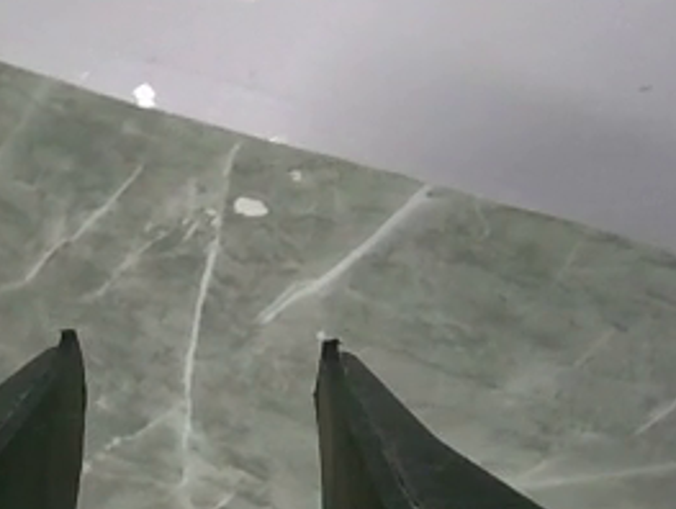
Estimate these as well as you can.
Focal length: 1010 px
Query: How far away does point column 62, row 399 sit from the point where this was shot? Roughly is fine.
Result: 13 centimetres
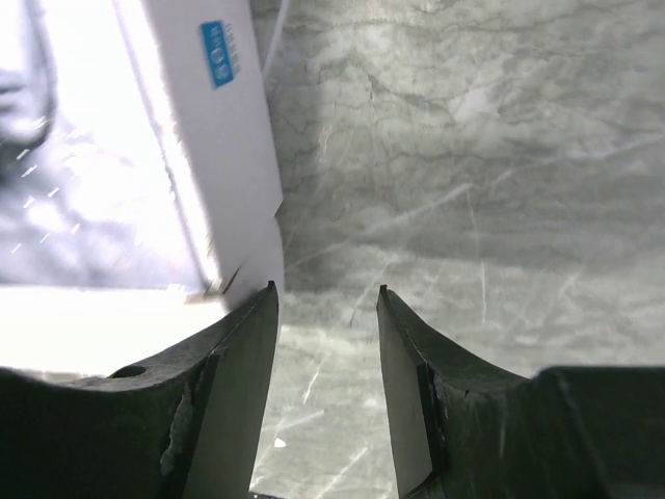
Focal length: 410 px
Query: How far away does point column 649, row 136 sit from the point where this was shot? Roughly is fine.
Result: 13 centimetres
